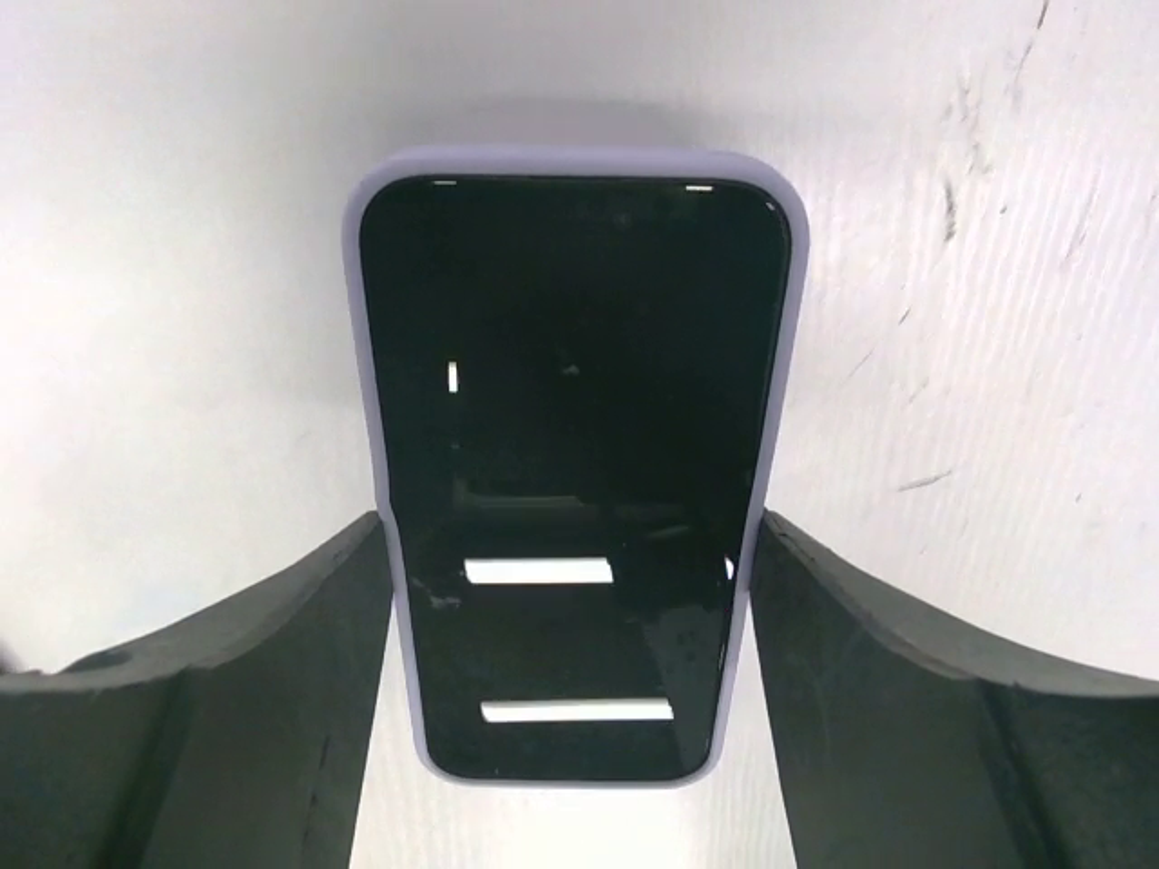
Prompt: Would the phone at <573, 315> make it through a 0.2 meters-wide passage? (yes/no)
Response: Yes.

